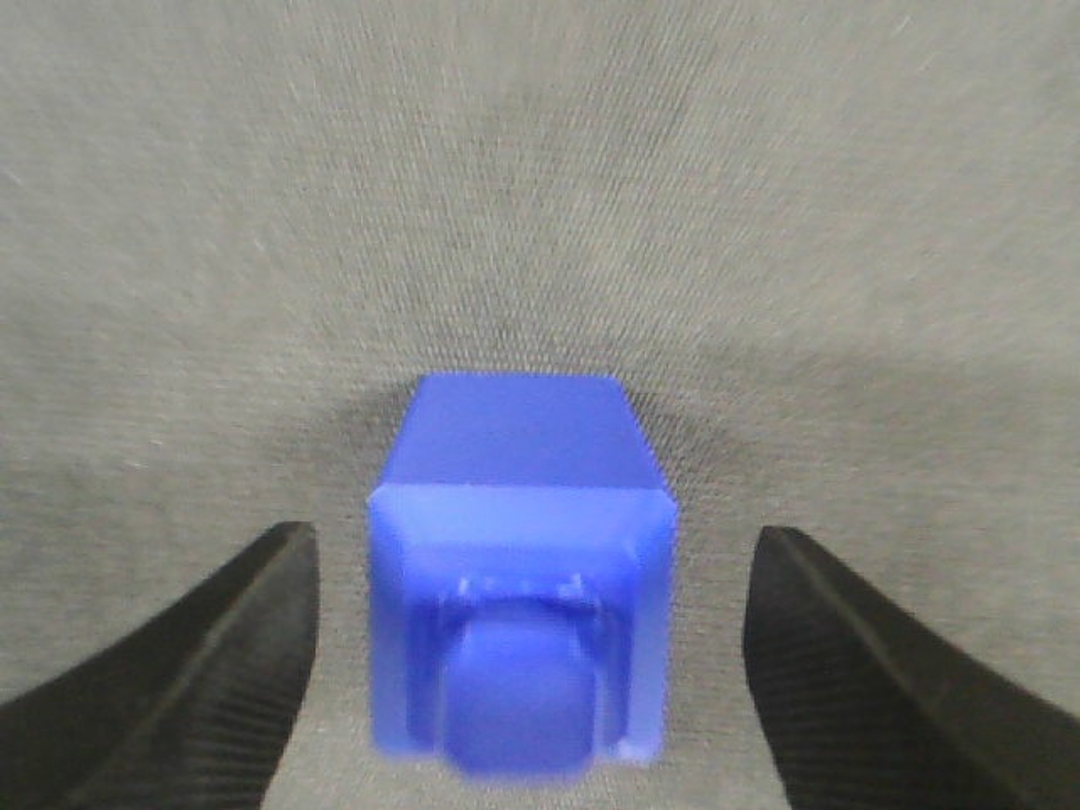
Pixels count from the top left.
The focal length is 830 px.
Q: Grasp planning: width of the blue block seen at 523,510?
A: My estimate is 4.5 centimetres.
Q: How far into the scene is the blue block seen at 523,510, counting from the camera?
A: Approximately 12.2 centimetres.
